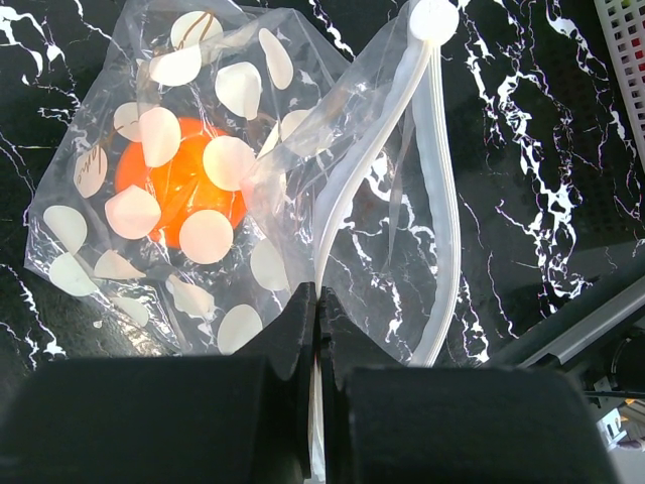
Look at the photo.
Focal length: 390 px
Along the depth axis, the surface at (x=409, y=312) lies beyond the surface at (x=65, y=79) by 3 inches.
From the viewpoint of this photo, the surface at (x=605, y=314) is 15 inches away.
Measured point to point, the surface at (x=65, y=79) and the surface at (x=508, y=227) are 14 inches apart.
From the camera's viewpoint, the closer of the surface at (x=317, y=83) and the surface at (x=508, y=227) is the surface at (x=317, y=83).
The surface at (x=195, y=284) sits 10 inches from the camera.
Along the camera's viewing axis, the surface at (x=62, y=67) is 10 inches out.
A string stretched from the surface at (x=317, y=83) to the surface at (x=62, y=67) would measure 7 inches.
